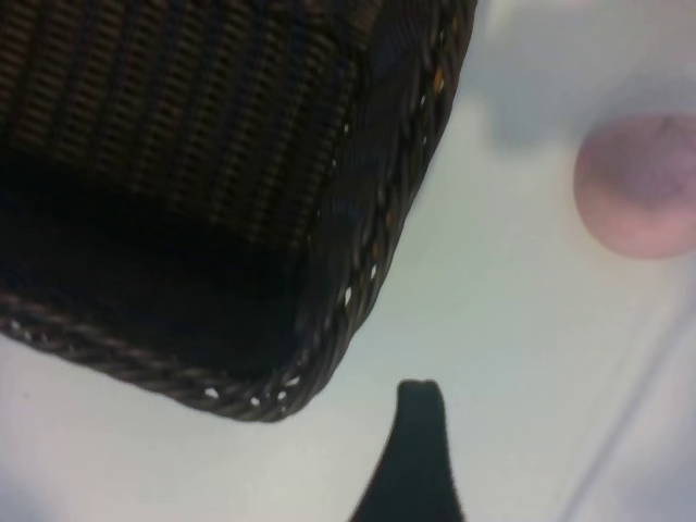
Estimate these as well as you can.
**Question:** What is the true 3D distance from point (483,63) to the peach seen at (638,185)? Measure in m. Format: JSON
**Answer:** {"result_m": 0.107}

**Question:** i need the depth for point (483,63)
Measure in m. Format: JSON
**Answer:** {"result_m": 0.310}

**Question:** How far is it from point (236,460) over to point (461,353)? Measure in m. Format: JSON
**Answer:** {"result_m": 0.140}

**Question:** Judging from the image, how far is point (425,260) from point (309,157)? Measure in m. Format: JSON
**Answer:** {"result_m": 0.086}

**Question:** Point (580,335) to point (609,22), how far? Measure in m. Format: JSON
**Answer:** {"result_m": 0.172}

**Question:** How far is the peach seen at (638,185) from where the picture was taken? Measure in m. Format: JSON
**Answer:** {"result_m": 0.303}

